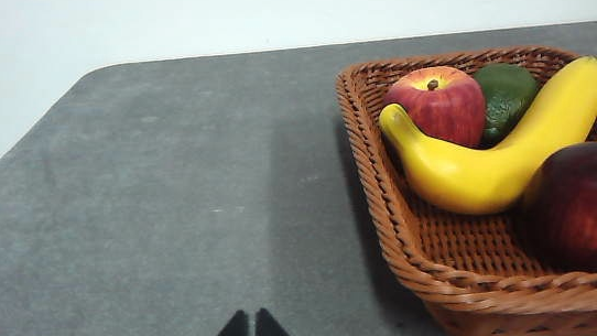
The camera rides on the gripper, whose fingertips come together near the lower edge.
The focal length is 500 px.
Q1. Is the dark green avocado-like fruit at column 506, row 97 within a radius of 480 millimetres around the gripper fingertips?
(1) No
(2) Yes
A1. 2

Q2. From fingertips to the yellow banana at column 492, row 154, what's the distance?
(1) 235 millimetres
(2) 510 millimetres
A2. 1

Q3. Could you work out the full three-part move from my fingertips to the red apple at column 437, row 104?
(1) left 119 millimetres; up 18 millimetres; forward 222 millimetres
(2) right 119 millimetres; up 18 millimetres; forward 222 millimetres
A3. 2

Q4. How far do I need to slide sideways to line up with the plum at column 566, row 205?
(1) left 158 millimetres
(2) right 158 millimetres
A4. 2

Q5. Tell me how much farther the gripper must advance to line up with the plum at column 566, row 205.
(1) 133 millimetres
(2) 213 millimetres
A5. 1

